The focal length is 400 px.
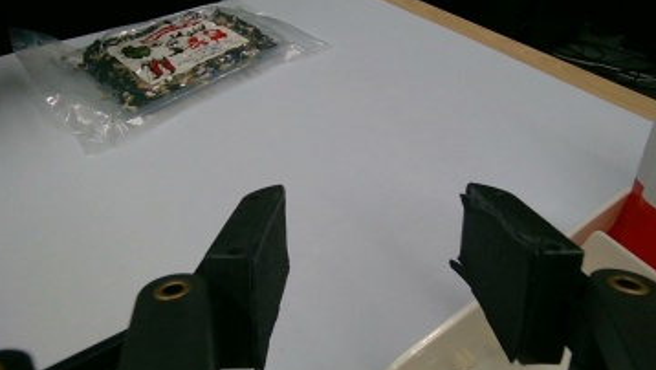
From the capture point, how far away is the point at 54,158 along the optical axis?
34.0cm

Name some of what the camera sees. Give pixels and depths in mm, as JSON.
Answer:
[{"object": "packet", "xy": [174, 54], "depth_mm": 428}]

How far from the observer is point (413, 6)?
583mm

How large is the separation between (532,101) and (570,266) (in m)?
0.348

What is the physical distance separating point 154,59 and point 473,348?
402 mm

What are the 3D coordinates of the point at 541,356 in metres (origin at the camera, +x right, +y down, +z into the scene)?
(0.041, 0.033, 0.075)

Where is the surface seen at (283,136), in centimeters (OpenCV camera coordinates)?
(-3.8, -4.2, 34.7)

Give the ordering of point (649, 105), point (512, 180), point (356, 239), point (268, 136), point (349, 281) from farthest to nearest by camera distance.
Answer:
point (649, 105) → point (268, 136) → point (512, 180) → point (356, 239) → point (349, 281)

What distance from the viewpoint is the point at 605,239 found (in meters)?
0.177

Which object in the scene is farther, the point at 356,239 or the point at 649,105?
the point at 649,105

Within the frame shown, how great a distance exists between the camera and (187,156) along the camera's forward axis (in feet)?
1.093

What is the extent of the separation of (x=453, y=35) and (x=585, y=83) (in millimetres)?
154

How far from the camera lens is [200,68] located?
1.346 feet

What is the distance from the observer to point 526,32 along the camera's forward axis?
4.976 feet

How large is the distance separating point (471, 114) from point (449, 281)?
0.180 meters

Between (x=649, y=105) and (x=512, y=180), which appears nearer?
(x=512, y=180)

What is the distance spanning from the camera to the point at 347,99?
38.2cm

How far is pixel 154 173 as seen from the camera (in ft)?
1.056
